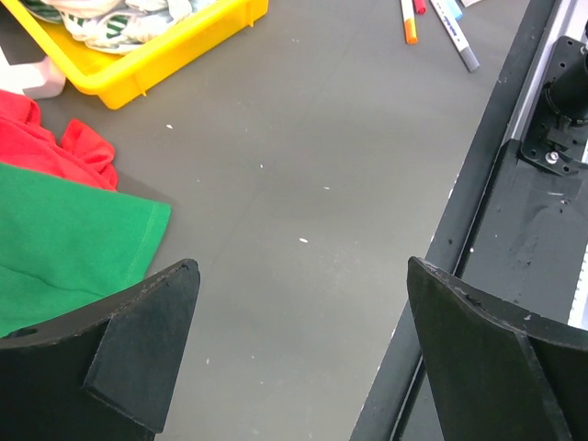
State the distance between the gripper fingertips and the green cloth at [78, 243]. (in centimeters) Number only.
22.0
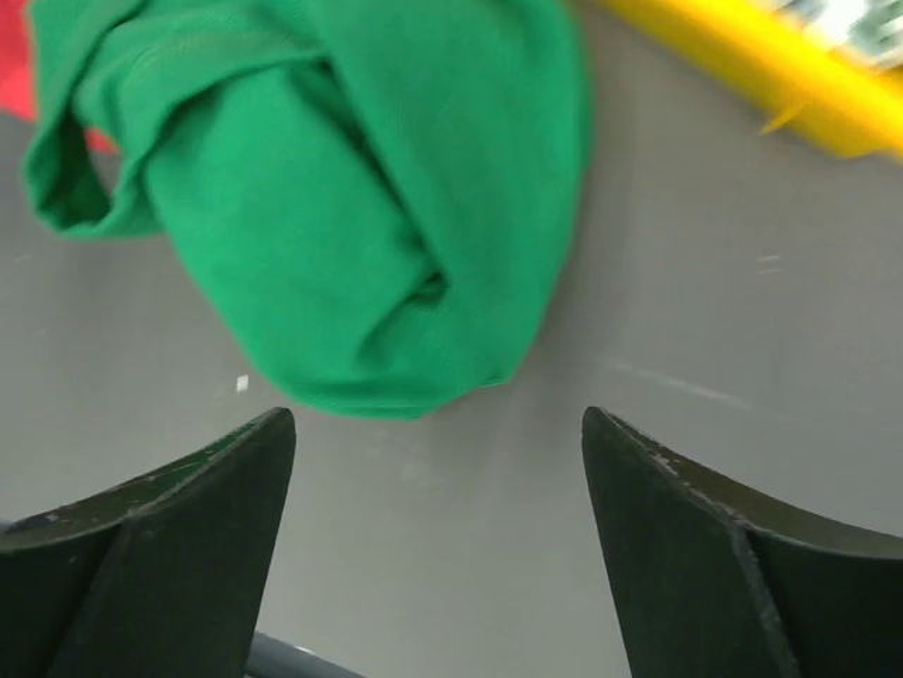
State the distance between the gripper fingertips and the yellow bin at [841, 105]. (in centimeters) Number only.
15.8
